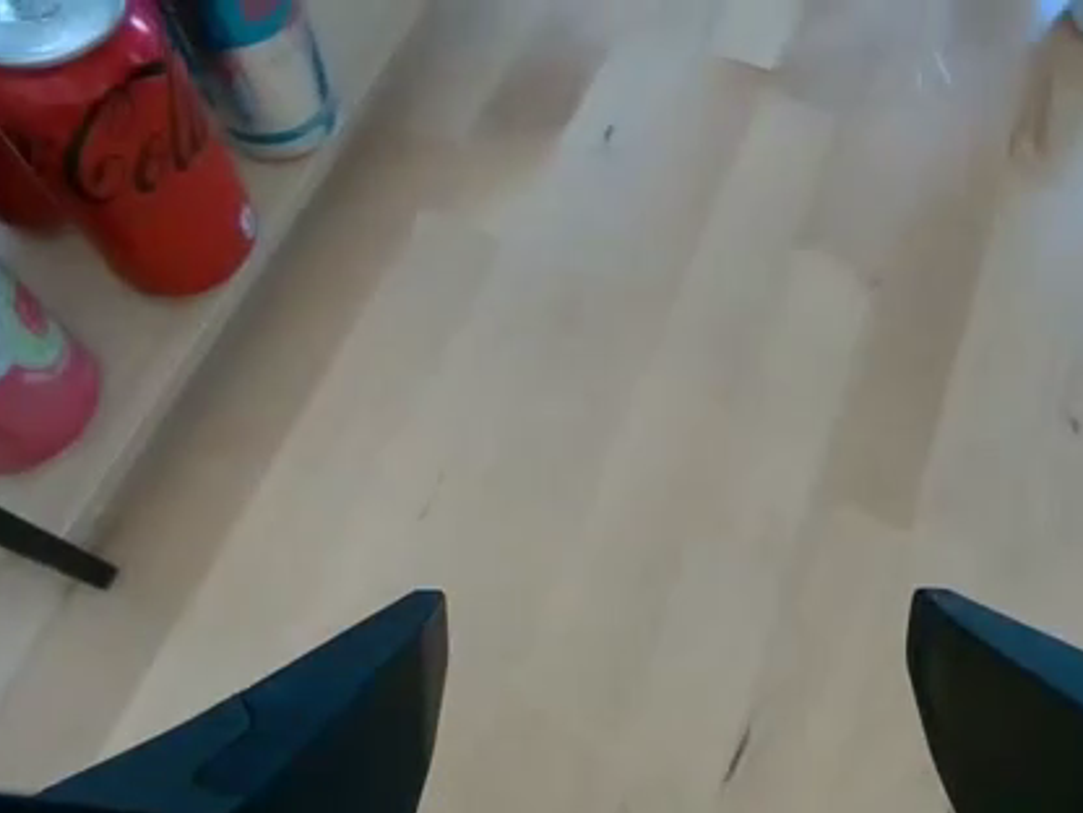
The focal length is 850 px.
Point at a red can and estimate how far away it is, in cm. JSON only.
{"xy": [71, 66], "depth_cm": 25.3}
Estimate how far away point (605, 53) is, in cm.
48.6
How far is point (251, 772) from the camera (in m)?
0.061
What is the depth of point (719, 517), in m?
0.384
